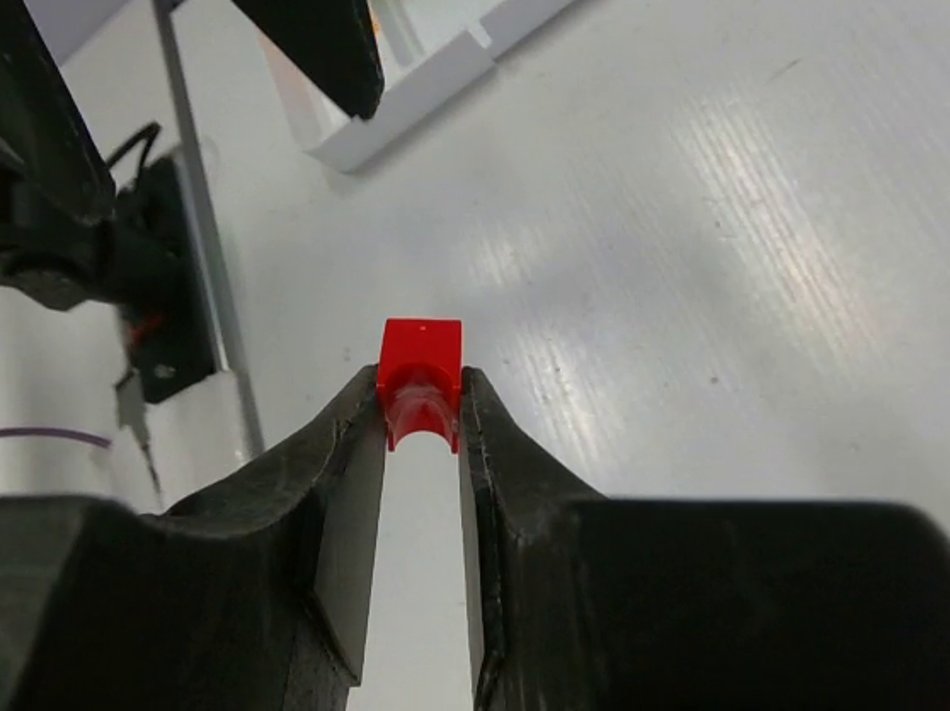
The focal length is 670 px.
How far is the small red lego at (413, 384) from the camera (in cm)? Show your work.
Real size ≈ 1.6 cm
Opposite edges: (379, 383), (462, 387)
Size in the image = √((462 - 379)² + (387 - 383)²) = 83 px
Distance = focal length × real size / size in the image = 670 × 1.6 / 83 = 12.9 cm
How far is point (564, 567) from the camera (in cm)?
3.2
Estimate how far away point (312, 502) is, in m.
0.076
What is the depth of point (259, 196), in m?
0.504
